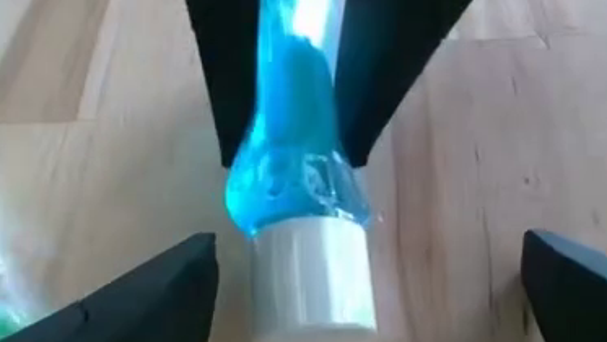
distance camera point <428, 223>
=> ~11 cm
how far away is point <191, 282> from the camera in this shot
=> ~9 cm
Please give distance of point <562, 25> from point <428, 223>.
=> ~7 cm
